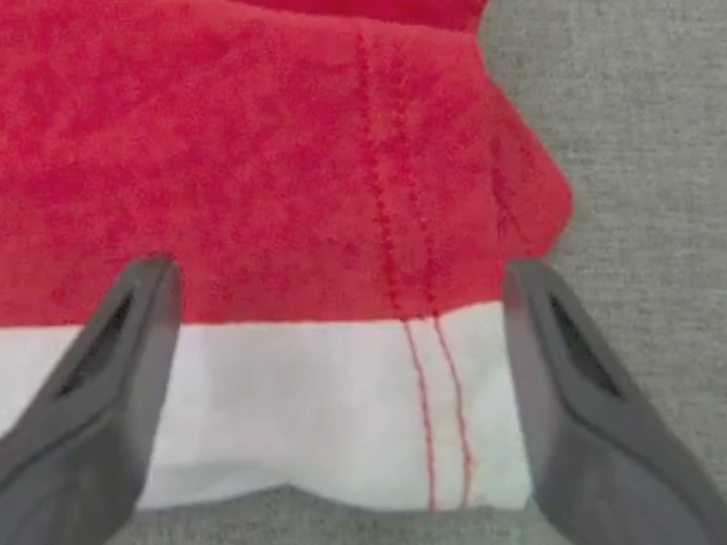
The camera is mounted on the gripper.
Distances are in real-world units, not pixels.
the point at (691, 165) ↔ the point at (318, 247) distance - 3.0 in.
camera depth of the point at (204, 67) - 5.1 in.
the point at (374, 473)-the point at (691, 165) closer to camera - The point at (374, 473).
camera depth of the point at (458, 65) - 5.5 in.
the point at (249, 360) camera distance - 5.2 in.
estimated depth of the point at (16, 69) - 5.0 in.
